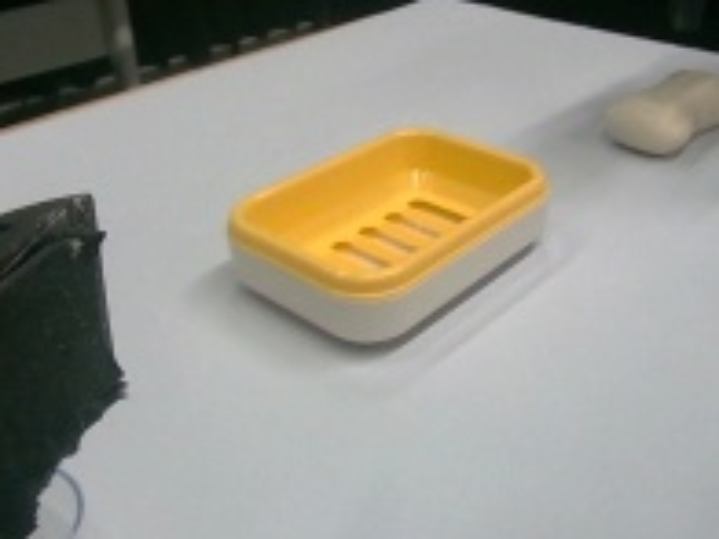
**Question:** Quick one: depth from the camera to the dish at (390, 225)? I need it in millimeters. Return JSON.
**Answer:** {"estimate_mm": 373}

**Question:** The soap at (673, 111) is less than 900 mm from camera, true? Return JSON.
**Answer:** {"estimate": true}

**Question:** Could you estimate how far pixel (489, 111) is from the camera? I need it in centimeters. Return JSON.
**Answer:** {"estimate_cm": 52}

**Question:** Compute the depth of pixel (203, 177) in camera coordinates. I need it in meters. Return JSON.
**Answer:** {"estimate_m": 0.45}

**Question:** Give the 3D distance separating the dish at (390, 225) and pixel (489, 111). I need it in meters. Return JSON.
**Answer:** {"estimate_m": 0.18}

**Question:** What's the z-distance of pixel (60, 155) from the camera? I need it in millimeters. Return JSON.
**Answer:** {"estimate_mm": 486}

